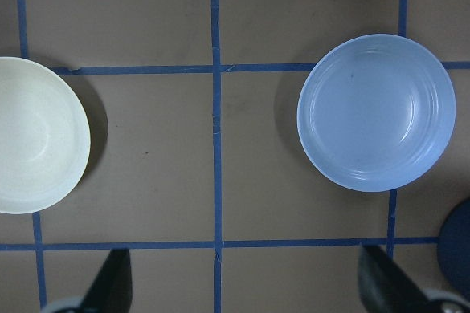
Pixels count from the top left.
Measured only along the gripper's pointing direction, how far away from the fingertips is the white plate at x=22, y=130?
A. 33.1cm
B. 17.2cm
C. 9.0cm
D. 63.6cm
A.

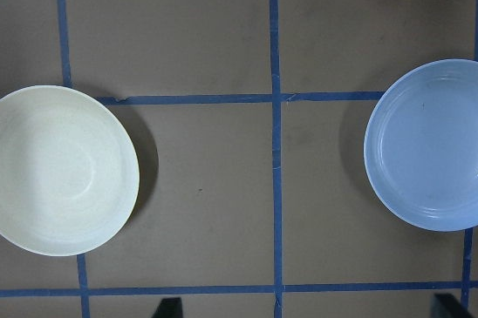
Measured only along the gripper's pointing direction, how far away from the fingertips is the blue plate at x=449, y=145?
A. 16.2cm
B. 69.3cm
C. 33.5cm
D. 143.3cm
C.

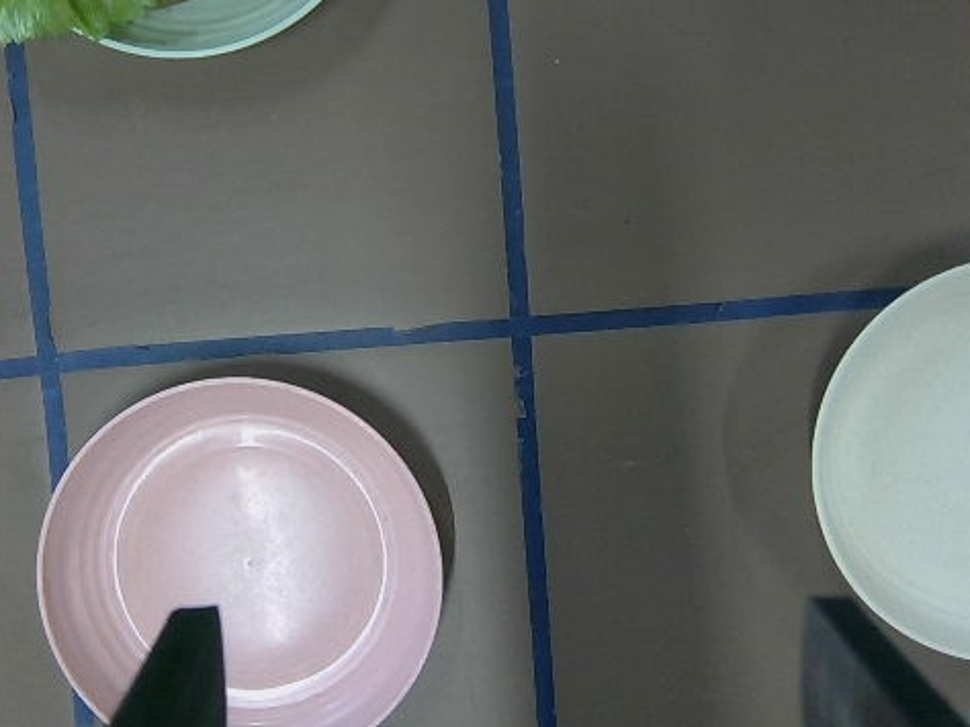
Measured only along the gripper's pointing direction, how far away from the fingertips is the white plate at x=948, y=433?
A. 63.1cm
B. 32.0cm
B.

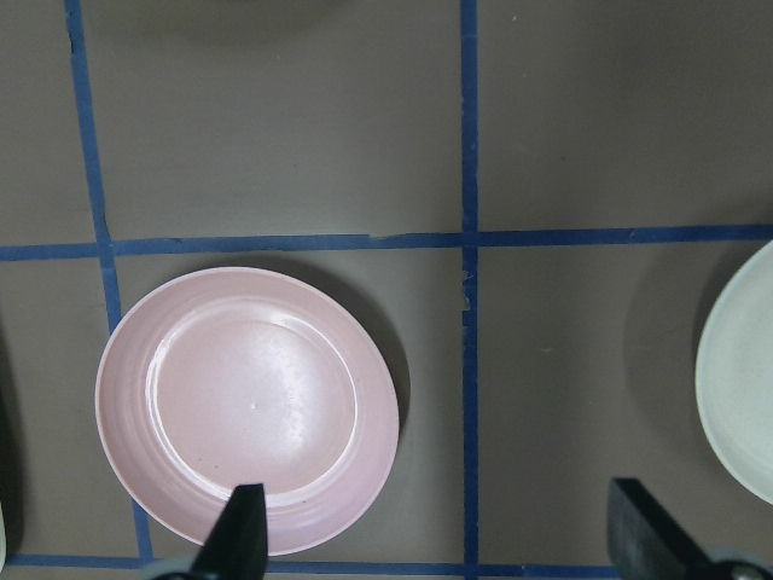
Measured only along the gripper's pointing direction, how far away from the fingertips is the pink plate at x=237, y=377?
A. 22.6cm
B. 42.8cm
A.

